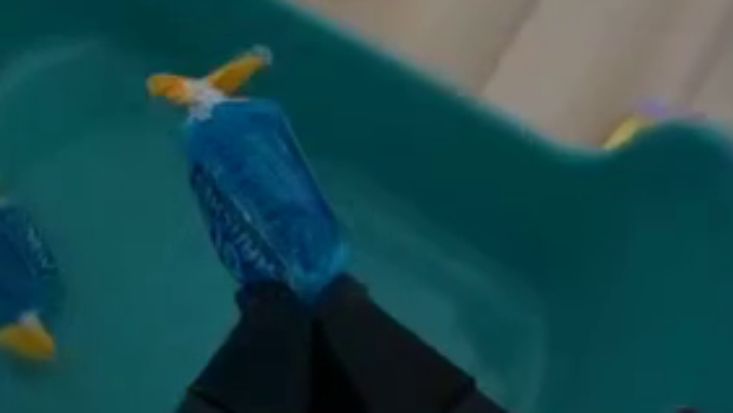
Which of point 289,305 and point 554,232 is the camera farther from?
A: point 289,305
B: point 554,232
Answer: B
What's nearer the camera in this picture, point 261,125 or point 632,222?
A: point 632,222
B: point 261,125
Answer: B
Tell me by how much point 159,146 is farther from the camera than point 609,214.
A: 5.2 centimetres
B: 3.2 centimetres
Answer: B
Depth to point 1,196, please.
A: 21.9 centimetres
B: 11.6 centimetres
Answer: A
